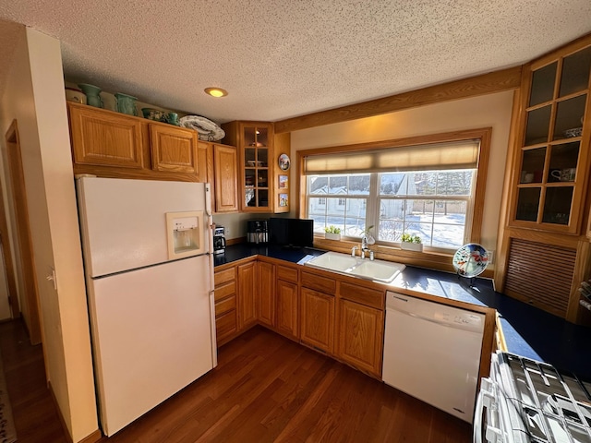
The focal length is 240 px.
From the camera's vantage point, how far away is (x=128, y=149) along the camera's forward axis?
1.69 meters

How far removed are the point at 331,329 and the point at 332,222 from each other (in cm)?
124

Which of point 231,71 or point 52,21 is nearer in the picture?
point 52,21

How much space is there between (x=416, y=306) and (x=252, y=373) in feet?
4.84

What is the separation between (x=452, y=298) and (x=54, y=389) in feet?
9.65

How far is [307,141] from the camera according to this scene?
9.53 feet

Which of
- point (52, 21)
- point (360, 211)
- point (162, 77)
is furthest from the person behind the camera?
point (360, 211)

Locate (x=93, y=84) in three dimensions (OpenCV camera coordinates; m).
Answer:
(-1.55, -1.05, 1.80)

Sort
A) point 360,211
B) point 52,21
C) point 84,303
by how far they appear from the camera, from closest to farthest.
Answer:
point 52,21
point 84,303
point 360,211

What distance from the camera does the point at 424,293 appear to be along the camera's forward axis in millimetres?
1660

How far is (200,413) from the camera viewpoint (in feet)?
5.50

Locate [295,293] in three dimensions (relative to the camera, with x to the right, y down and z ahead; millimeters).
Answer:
(-5, 730, 2369)

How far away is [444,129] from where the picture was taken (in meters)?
2.06

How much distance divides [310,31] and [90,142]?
1490mm

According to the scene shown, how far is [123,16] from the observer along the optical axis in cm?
110

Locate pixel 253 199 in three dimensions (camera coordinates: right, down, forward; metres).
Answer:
(-0.52, -0.27, 2.91)

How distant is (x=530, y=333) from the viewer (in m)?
1.22

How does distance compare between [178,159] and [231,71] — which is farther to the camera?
[178,159]

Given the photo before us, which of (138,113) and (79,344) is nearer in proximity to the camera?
(79,344)

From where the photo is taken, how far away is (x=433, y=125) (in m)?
2.11

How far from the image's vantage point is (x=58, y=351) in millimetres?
1483

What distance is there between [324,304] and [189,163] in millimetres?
1754

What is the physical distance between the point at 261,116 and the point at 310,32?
1.45 meters
